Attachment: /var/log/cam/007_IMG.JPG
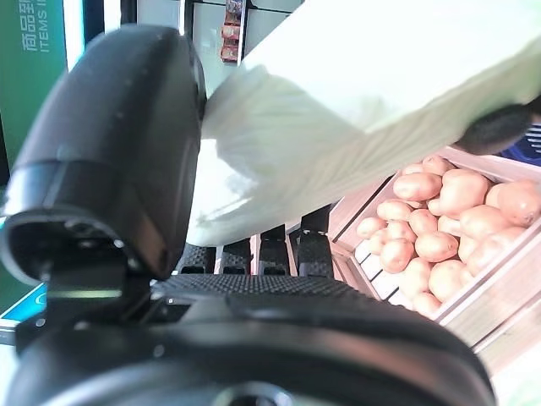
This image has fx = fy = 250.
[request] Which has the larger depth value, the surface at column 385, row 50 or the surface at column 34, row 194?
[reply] The surface at column 385, row 50
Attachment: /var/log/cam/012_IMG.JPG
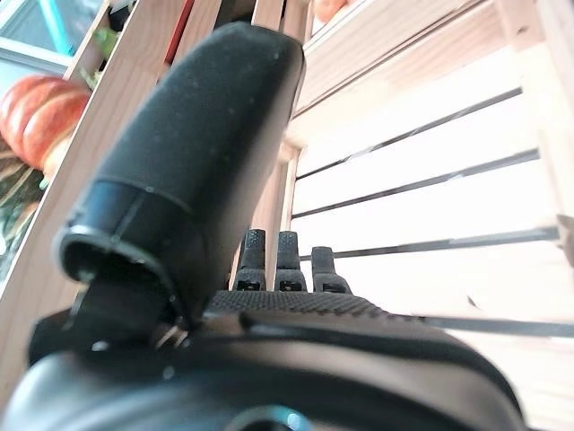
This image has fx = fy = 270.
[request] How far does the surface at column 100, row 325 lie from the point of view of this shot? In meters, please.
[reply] About 0.052 m
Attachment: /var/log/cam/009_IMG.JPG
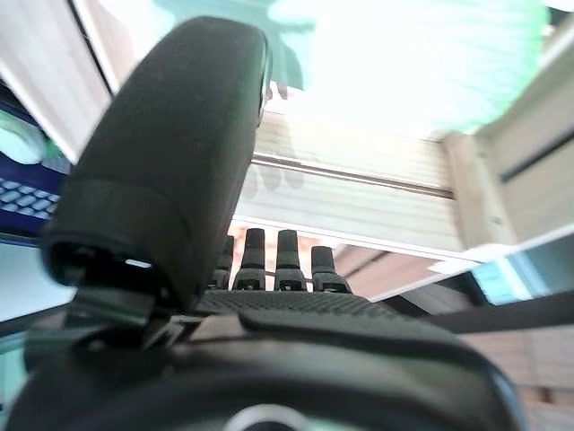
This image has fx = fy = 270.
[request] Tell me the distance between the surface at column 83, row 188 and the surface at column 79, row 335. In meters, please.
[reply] About 0.028 m
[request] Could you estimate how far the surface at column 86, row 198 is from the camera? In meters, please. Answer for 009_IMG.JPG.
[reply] About 0.050 m
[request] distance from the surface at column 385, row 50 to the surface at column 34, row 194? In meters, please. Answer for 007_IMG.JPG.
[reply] About 0.094 m
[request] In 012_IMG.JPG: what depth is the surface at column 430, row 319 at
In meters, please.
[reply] About 0.272 m
